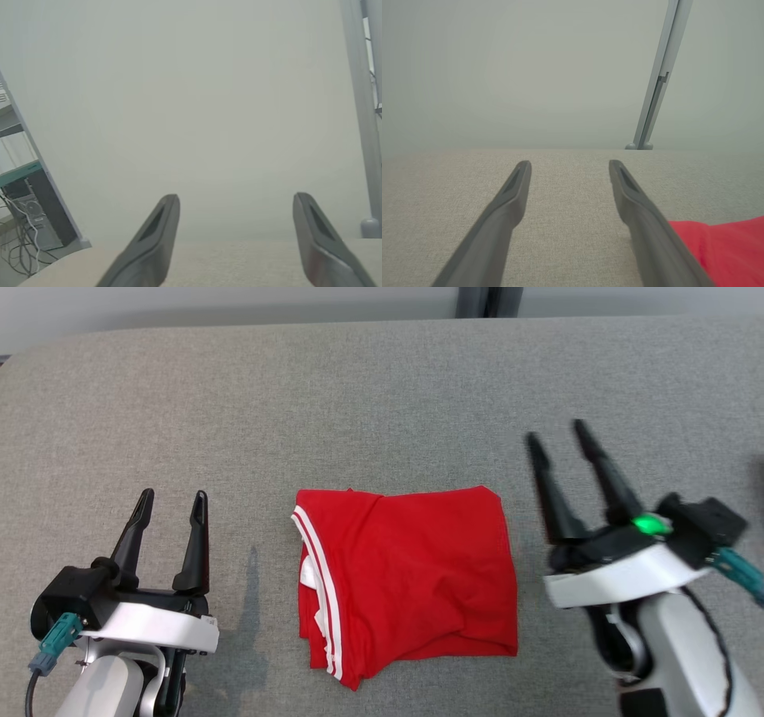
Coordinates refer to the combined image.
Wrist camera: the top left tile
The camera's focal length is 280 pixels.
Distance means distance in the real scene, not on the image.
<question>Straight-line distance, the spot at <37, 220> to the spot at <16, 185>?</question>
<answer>Close to 0.19 meters.</answer>
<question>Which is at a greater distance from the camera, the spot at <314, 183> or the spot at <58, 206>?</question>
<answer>The farther one is the spot at <58, 206>.</answer>
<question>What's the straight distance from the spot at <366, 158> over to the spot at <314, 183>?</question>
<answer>0.13 meters</answer>
